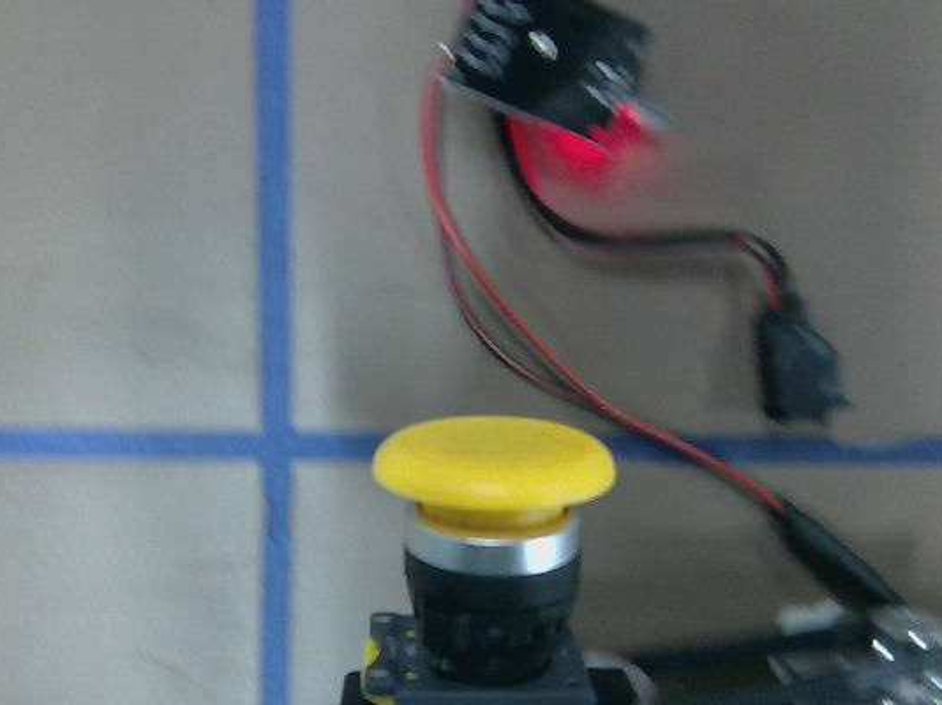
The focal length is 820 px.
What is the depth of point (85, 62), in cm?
22.9
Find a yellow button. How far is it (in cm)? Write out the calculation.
Pixel: (475, 471)
Edges: (375, 460), (612, 481)
Span in pixels = sqrt((612 - 375)**2 + (481 - 460)**2) = 238 px
True span ~ 4.2 cm
Distance from the camera = focal length * true span / span in pixels = 820 * 4.2 / 238 = 14.5 cm
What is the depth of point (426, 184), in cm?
23.9
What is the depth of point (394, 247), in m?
0.243
